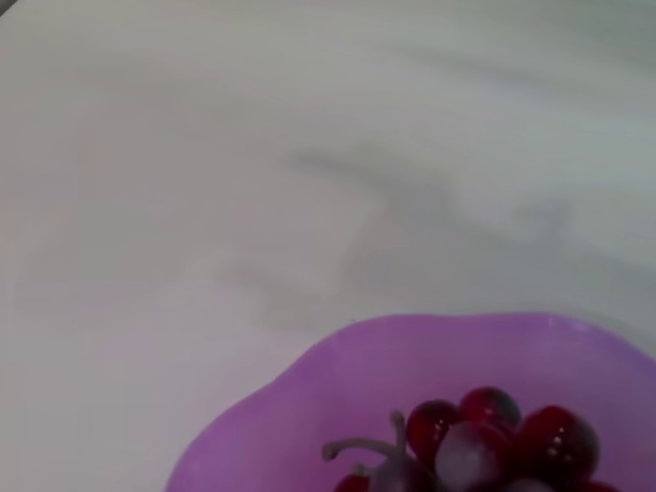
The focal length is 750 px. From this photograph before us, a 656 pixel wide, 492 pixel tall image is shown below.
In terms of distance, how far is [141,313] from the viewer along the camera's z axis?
0.36 m

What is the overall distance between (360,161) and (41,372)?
187 mm

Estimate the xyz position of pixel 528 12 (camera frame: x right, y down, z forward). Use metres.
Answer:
(0.111, -0.129, 0.429)

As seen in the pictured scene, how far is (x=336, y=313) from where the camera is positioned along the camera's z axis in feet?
1.12

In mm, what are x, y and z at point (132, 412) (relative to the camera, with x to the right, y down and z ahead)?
(-86, 73, 329)

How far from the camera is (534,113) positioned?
38.8 cm

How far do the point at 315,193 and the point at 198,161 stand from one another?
2.84 inches

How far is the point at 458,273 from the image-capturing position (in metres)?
0.34

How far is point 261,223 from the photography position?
14.84 inches

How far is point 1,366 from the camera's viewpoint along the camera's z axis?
354mm

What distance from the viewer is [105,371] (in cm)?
34.3

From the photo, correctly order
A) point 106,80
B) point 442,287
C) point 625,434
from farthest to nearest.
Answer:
point 106,80, point 442,287, point 625,434

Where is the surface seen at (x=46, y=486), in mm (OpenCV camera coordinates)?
(-120, 102, 317)

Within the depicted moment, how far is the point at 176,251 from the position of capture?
0.38m

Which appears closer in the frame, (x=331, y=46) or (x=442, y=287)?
(x=442, y=287)

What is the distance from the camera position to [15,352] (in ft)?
1.17

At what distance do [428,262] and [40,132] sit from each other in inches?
9.64

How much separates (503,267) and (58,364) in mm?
210

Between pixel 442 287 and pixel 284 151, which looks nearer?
pixel 442 287

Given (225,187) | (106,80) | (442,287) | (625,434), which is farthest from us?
(106,80)

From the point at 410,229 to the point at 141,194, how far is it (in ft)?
0.48

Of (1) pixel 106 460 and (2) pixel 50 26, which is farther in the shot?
(2) pixel 50 26

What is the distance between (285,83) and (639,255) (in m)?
0.21
